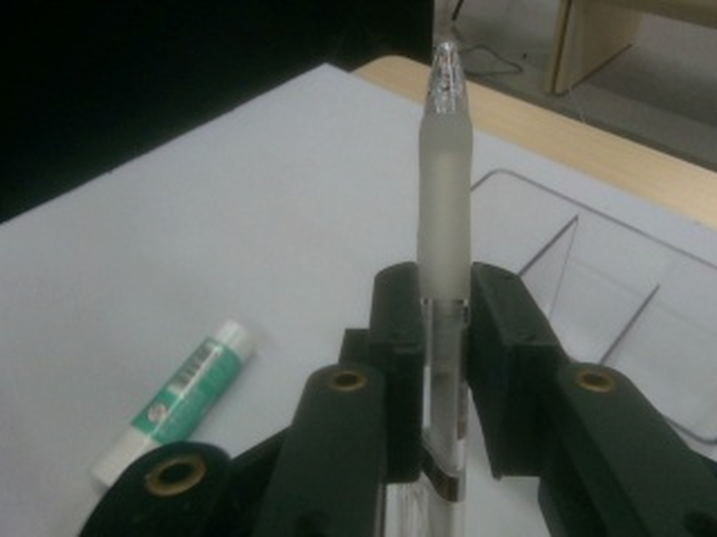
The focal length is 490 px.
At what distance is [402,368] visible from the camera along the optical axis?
69 mm

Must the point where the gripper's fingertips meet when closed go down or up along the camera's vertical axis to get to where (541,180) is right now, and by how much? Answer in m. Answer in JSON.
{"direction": "up", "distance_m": 0.076}

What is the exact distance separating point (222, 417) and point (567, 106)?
1.756 meters

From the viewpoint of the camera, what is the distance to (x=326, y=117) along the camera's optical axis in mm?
460

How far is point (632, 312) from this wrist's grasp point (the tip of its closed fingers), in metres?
0.142

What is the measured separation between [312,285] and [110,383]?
0.128m

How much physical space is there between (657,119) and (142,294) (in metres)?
1.774

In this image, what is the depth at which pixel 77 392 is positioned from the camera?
289 mm

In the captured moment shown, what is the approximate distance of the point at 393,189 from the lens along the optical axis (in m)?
0.381

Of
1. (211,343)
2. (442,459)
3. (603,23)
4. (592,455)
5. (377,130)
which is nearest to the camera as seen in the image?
(592,455)

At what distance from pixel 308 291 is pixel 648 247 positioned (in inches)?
7.92

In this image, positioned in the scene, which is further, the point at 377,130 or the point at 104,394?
the point at 377,130

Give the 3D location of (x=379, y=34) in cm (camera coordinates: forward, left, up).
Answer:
(135.7, -6.2, 65.5)

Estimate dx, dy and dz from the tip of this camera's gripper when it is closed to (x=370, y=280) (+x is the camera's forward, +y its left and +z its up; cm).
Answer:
(20.9, 1.0, -0.2)

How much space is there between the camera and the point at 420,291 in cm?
8.8

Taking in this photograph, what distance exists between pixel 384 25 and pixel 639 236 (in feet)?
4.361

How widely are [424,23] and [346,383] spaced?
1504mm

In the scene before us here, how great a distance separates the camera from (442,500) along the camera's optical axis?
8.6 centimetres

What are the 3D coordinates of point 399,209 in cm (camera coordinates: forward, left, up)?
(36.4, -3.2, 4.4)

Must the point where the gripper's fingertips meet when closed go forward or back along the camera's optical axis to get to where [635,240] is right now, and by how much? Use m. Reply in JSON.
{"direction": "forward", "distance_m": 0.079}

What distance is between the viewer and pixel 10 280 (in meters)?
0.356

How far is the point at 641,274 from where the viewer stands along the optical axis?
0.195 metres

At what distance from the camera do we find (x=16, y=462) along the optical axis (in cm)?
26.5

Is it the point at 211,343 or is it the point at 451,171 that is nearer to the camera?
the point at 451,171

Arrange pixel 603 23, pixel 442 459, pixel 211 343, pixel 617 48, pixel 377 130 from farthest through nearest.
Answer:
pixel 617 48 → pixel 603 23 → pixel 377 130 → pixel 211 343 → pixel 442 459

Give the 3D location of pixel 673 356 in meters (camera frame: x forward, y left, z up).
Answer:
(0.202, -0.138, -0.039)
